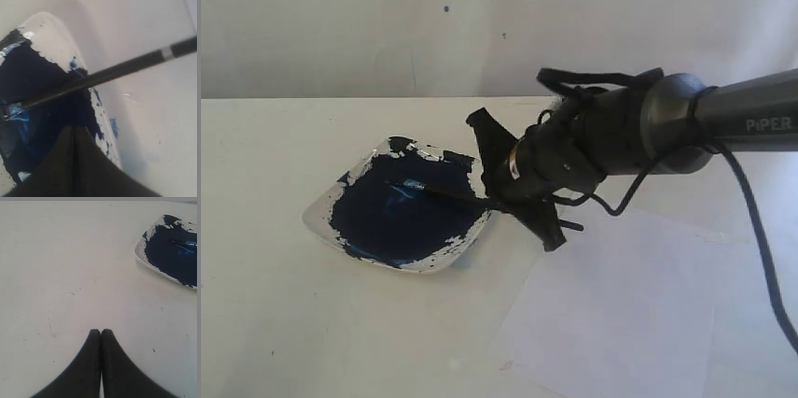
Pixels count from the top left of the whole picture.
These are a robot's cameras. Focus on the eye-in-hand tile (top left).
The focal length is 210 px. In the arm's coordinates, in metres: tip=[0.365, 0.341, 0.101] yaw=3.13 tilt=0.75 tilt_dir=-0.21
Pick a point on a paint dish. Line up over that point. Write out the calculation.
Paint dish: at (50, 30)
Going straight down, the gripper lands at: (140, 108)
Offset right in the image ≈ -0.098 m
Offset up in the image ≈ 0.068 m
Image right, in the arm's axes = (cos(yaw), sin(yaw)) = (cos(3.13), sin(3.13)) = (-1.000, 0.012)
Image up, in the arm's axes = (-sin(yaw), cos(yaw)) = (-0.012, -1.000)
Move = offset right · image right + offset up · image up = -0.098 · (-1.000, 0.012) + 0.068 · (-0.012, -1.000) = (0.097, -0.069) m
Target = tip + move = (0.365, 0.341) + (0.097, -0.069) = (0.462, 0.272) m
Length of the move = √(0.097² + (-0.069)²) = 0.119 m
Lined up before moving (within 0.02 m)? 0.119 ≥ 0.02, so no
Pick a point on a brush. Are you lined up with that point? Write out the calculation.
Brush: at (104, 76)
Going straight down, the gripper lands at: (140, 108)
Offset right in the image ≈ -0.038 m
Offset up in the image ≈ 0.024 m
Image right, in the arm's axes = (cos(yaw), sin(yaw)) = (cos(3.13), sin(3.13)) = (-1.000, 0.012)
Image up, in the arm's axes = (-sin(yaw), cos(yaw)) = (-0.012, -1.000)
Move = offset right · image right + offset up · image up = -0.038 · (-1.000, 0.012) + 0.024 · (-0.012, -1.000) = (0.038, -0.024) m
Target = tip + move = (0.365, 0.341) + (0.038, -0.024) = (0.403, 0.317) m
Length of the move = √(0.038² + (-0.024)²) = 0.045 m
Lined up (within 0.02 m)? 0.045 ≥ 0.02, so no
